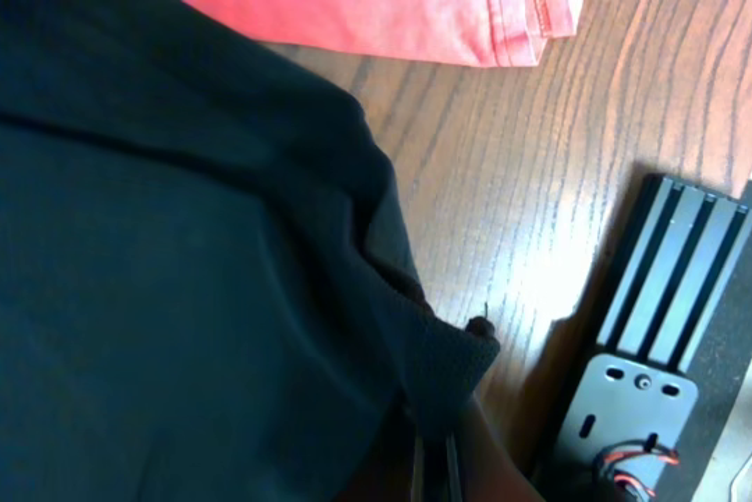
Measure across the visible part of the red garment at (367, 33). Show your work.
True size ≈ 17.4 cm
Opposite edges: (244, 33), (573, 33)
Size in pixels = 573 - 244 = 329 px
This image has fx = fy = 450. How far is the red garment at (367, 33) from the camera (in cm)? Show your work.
Distance from the camera = focal length * true size / size in pixels = 450 * 17.4 / 329 = 23.8 cm
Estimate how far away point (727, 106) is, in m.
0.254
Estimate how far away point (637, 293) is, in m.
0.253
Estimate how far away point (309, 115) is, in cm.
24.2
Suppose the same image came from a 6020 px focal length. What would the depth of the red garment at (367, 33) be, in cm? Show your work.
Distance from the camera = focal length * true size / size in pixels = 6020 * 17.4 / 329 = 318.4 cm
